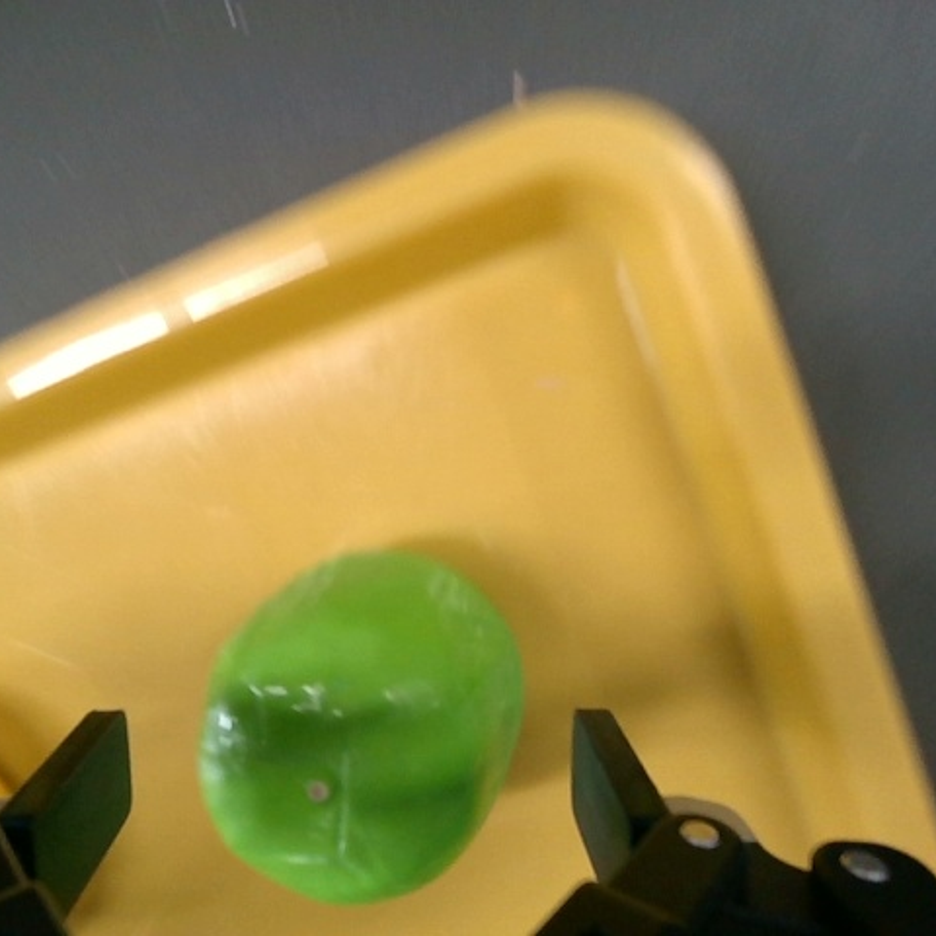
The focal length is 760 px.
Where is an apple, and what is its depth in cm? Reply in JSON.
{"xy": [359, 726], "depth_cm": 14.5}
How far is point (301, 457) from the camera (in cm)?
21.2
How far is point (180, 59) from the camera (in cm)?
20.7
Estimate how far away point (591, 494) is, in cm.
19.6
